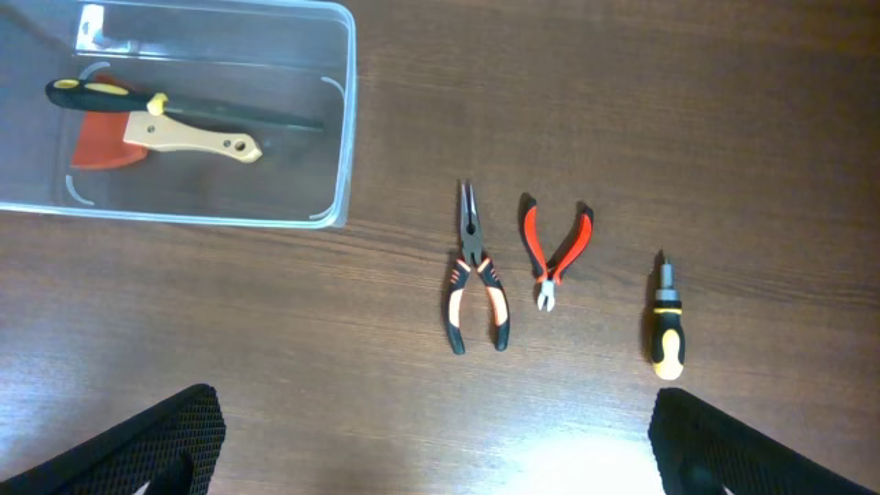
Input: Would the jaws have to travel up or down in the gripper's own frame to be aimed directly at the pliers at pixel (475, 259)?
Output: down
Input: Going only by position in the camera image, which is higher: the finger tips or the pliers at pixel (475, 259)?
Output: the pliers at pixel (475, 259)
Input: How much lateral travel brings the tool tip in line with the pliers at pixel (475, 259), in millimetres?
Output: 36 mm right
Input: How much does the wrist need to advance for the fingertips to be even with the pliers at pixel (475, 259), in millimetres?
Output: 323 mm
